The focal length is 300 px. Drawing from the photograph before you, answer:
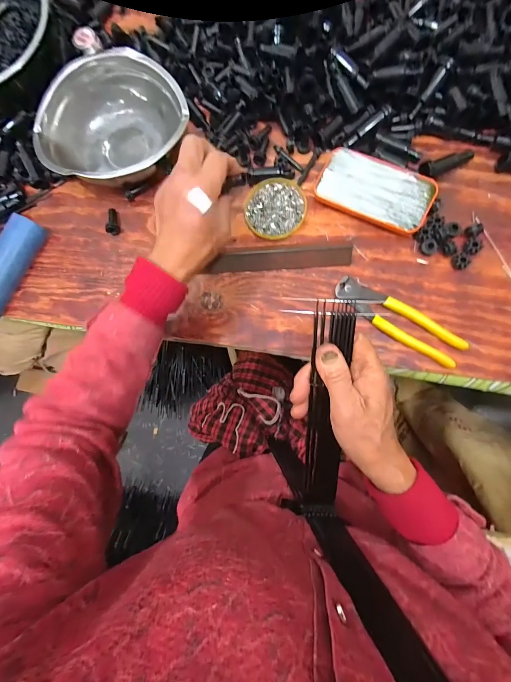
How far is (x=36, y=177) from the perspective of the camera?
1.494 feet

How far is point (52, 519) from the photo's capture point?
208 millimetres

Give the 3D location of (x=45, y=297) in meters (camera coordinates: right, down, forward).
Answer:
(-0.314, -0.065, 0.446)

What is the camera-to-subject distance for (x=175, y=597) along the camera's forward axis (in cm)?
16.8

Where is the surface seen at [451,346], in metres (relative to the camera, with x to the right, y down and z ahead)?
(0.236, 0.007, 0.359)

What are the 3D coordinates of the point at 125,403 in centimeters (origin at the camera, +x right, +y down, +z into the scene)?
(-13.6, 6.6, 31.2)

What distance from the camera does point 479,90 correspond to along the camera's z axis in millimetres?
373

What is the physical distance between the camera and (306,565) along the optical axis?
0.223 meters

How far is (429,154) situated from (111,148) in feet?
1.548

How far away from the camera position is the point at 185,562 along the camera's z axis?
7.51 inches

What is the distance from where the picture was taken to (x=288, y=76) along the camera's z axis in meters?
0.410

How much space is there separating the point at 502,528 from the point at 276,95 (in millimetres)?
742

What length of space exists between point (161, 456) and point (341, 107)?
117.0 cm

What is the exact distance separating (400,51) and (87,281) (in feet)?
1.715

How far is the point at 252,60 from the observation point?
422 millimetres

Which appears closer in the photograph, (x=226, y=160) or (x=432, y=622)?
(x=432, y=622)

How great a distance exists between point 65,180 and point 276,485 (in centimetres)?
55.8

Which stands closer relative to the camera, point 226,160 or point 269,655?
point 269,655

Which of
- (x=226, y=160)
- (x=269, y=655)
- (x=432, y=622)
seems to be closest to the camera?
(x=269, y=655)

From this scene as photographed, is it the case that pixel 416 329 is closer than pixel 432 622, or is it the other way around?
pixel 432 622

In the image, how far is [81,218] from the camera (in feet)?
1.506

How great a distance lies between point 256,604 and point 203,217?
0.311 m

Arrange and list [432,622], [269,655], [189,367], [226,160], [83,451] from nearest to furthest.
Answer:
[269,655], [432,622], [83,451], [226,160], [189,367]
